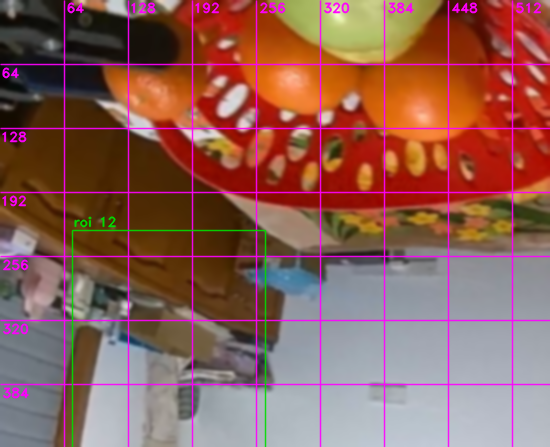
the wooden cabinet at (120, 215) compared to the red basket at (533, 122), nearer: The red basket.
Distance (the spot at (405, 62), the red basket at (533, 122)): 0.09 m.
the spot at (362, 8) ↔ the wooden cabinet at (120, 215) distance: 1.59 m.
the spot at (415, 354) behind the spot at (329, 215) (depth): 0.71 m.
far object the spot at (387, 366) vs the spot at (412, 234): The spot at (387, 366).
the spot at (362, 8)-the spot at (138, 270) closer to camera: The spot at (362, 8).
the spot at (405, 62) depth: 0.25 m.
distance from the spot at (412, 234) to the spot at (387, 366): 0.97 m.
